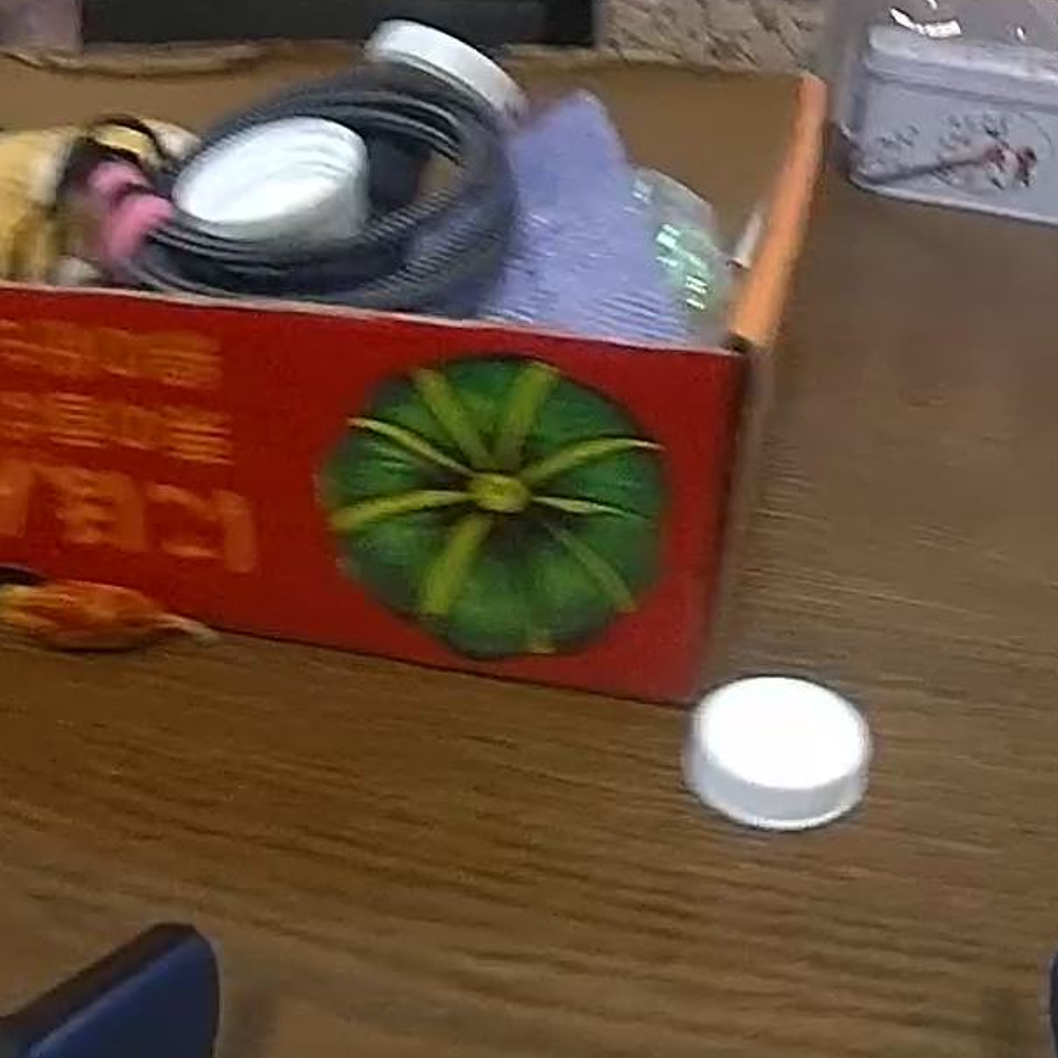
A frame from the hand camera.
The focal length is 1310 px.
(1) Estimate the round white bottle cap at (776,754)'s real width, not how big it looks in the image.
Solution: 0.030 m
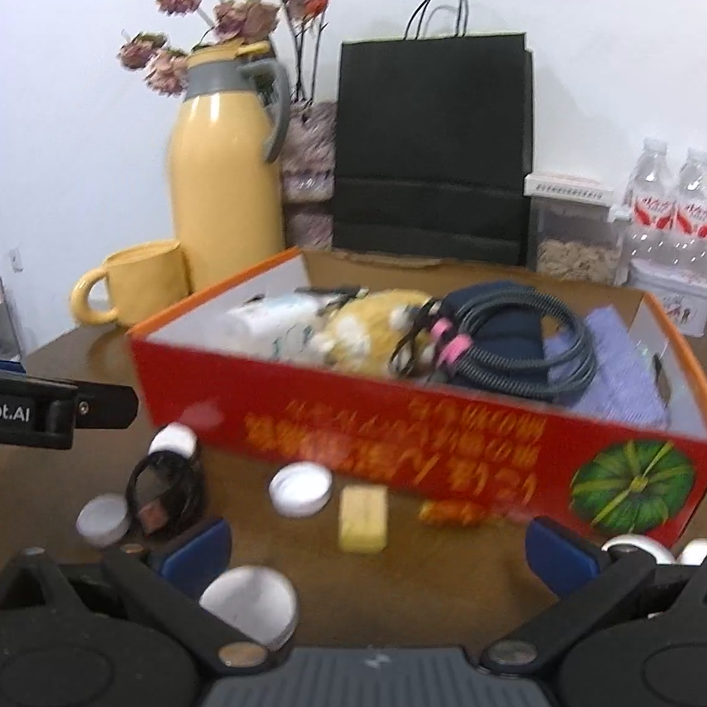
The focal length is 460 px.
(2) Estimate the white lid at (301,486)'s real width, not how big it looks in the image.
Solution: 0.032 m
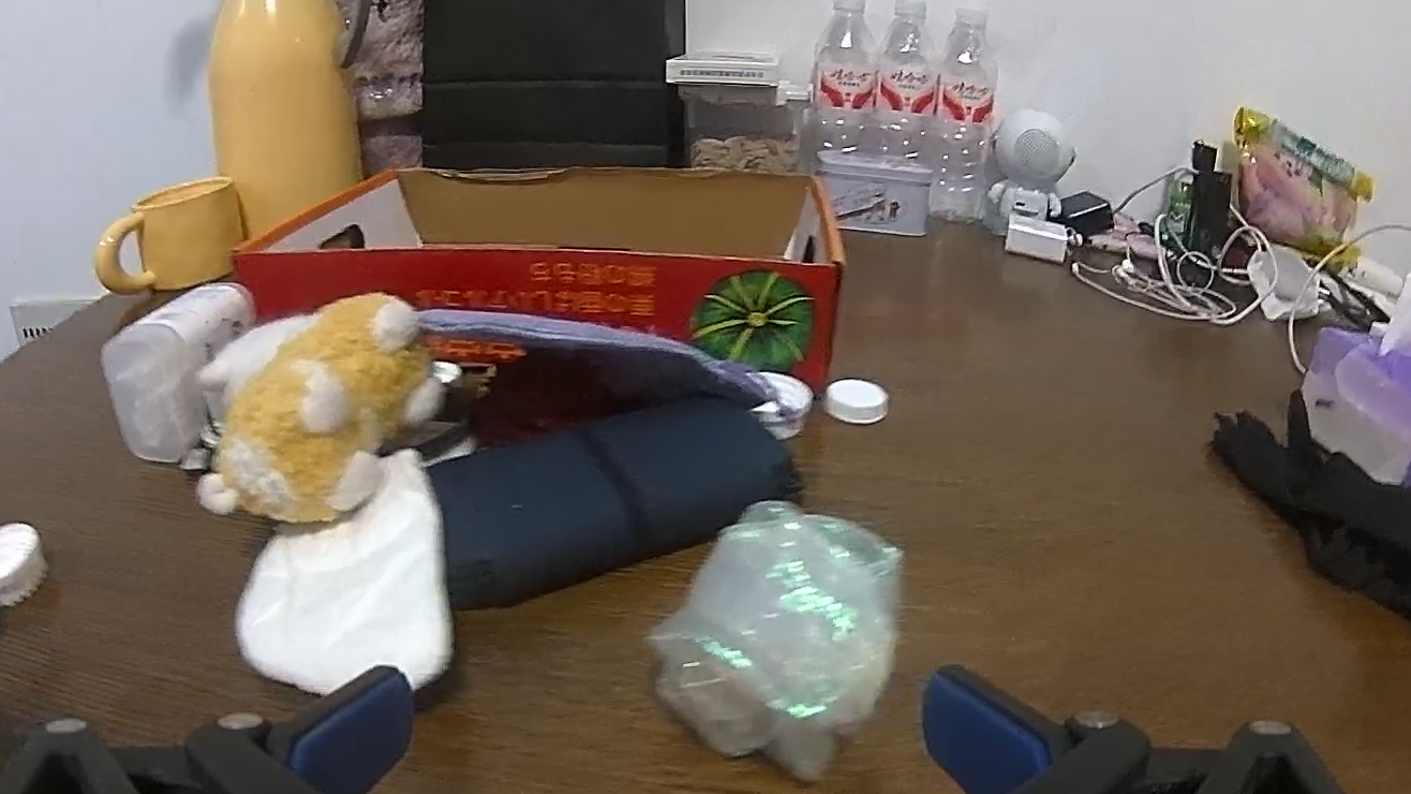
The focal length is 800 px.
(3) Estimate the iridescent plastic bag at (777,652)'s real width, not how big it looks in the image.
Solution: 0.057 m
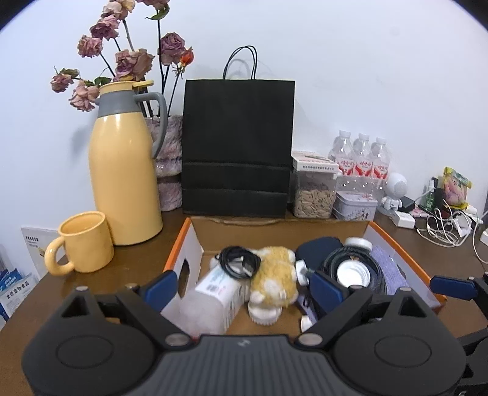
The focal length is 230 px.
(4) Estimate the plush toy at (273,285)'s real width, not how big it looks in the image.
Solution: 0.053 m
